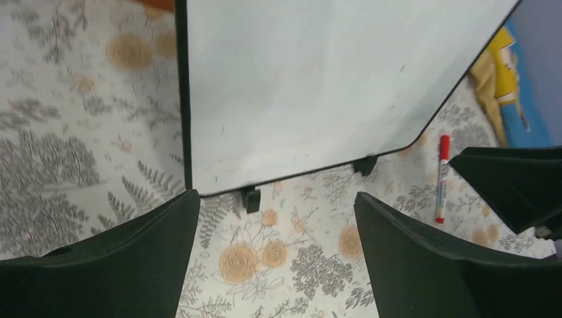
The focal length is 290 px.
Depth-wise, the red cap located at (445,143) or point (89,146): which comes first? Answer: Point (89,146), it seems.
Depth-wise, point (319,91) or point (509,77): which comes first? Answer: Point (319,91), it seems.
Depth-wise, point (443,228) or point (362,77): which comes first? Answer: Point (362,77), it seems.
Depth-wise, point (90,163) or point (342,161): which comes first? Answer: Point (90,163), it seems.
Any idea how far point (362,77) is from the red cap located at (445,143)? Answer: Around 29.3cm.
